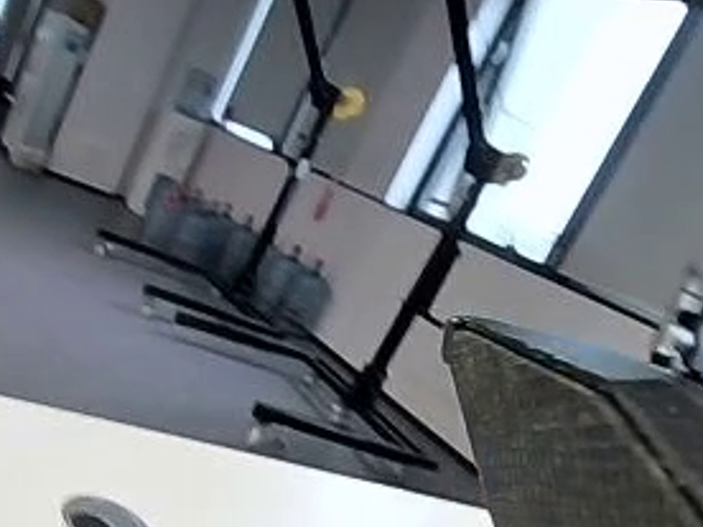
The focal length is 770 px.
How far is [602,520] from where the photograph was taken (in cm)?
7.2

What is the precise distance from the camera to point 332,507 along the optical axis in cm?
60.0

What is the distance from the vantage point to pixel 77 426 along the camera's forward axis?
51.0cm

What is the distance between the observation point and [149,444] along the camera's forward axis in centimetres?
54.3

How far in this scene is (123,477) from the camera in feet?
1.580

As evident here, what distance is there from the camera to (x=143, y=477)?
0.496 meters

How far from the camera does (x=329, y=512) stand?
595 millimetres

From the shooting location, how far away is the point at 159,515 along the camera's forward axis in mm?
461
